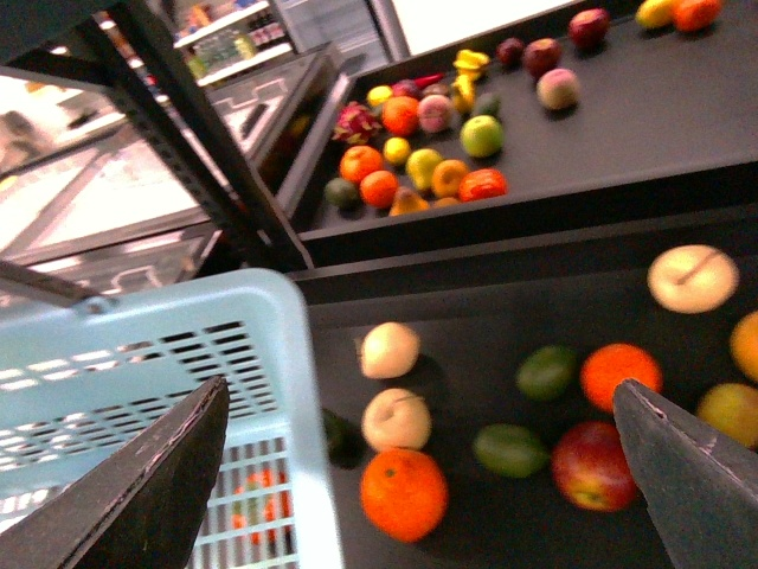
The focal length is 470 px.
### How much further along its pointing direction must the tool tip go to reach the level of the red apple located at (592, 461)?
About 9.2 in.

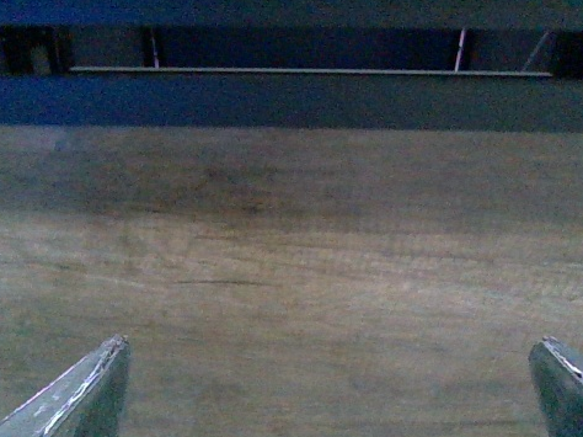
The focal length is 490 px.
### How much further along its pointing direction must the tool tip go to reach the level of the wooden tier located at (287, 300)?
About 7.3 in.

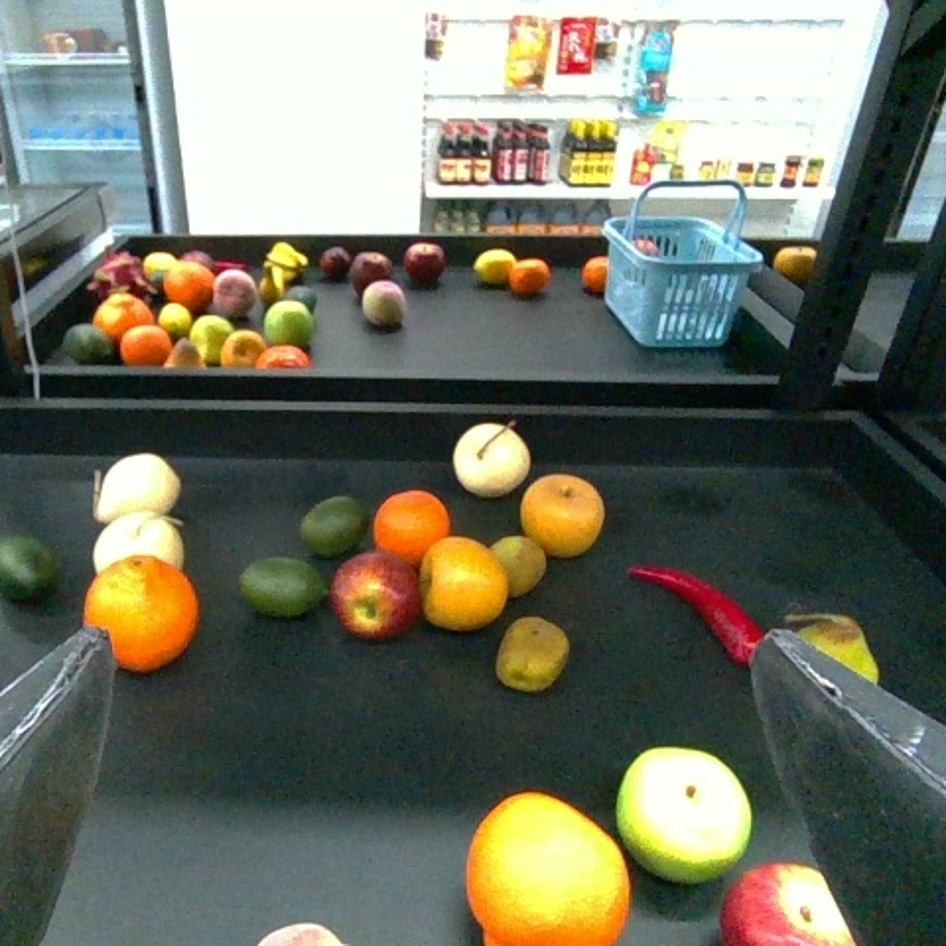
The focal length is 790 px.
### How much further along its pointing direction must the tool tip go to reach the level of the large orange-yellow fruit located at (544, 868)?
About 7.7 in.

